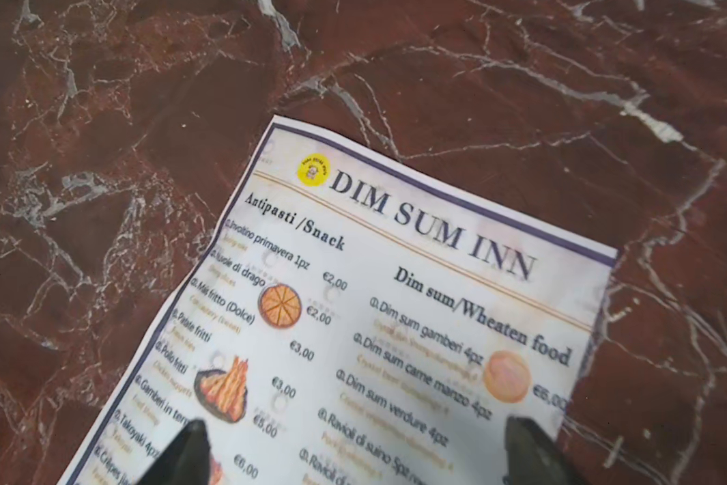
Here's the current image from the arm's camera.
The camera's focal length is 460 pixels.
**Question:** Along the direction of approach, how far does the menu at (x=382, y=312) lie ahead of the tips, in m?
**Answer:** 0.062 meters

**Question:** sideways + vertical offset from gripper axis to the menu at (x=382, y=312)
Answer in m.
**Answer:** 0.008 meters right, then 0.023 meters down

